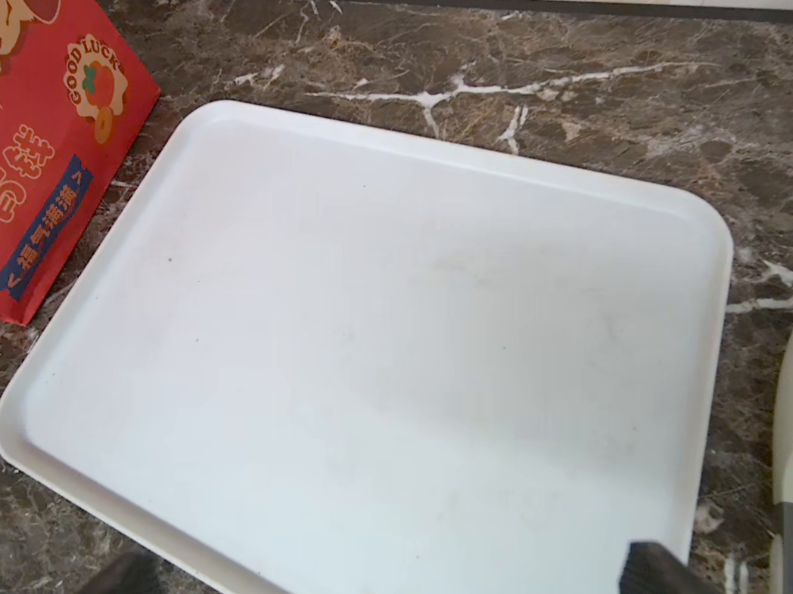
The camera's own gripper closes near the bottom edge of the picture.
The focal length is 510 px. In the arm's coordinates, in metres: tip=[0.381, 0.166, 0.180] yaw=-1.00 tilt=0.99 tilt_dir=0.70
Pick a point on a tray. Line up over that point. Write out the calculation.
Tray: pixel (374, 345)
Going straight down, the gripper lands at: (459, 580)
Offset right in the picture: about -0.040 m
Offset up in the picture: about 0.113 m
Picture right, in the arm's axes = (cos(yaw), sin(yaw)) = (cos(-1.00), sin(-1.00)) = (0.540, -0.841)
Picture up, in the arm's axes = (-sin(yaw), cos(yaw)) = (0.841, 0.540)
Move = offset right * picture right + offset up * picture up = -0.040 * (0.540, -0.841) + 0.113 * (0.841, 0.540) = (0.073, 0.095) m
New position = tip + move = (0.381, 0.166) + (0.073, 0.095) = (0.454, 0.261) m
Distance to move = sqrt(0.073^2 + 0.095^2) = 0.120 m
Lined up before the move (within 0.02 m)? 0.120 >= 0.02, so no
